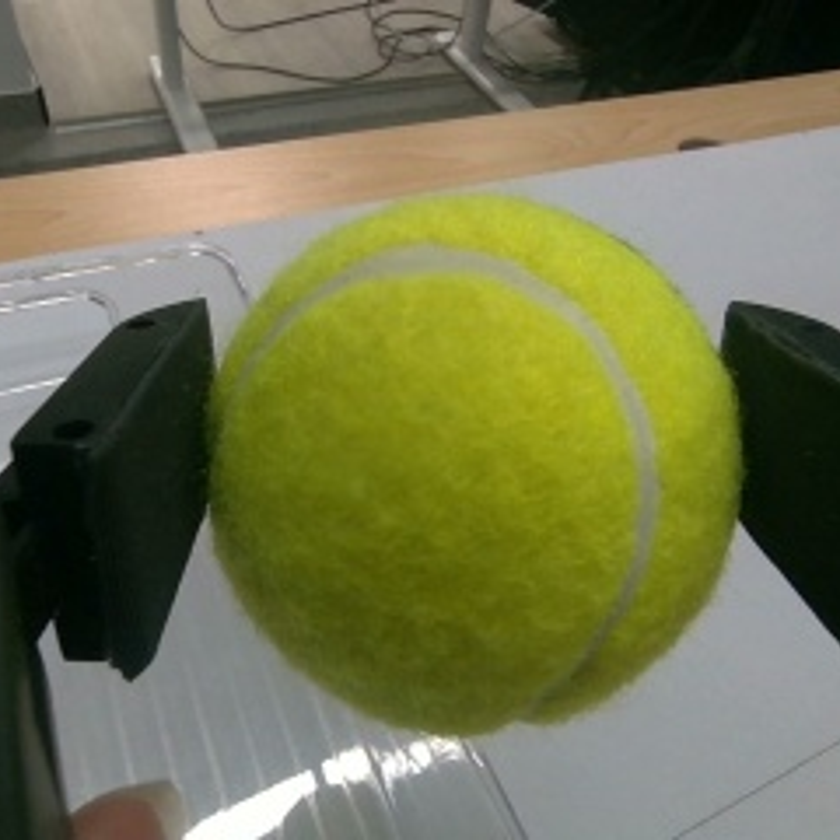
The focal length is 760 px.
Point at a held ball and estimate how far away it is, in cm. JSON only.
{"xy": [474, 460], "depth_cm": 7.9}
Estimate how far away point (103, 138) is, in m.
1.584
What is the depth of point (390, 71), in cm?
196.4
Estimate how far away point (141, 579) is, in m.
0.083
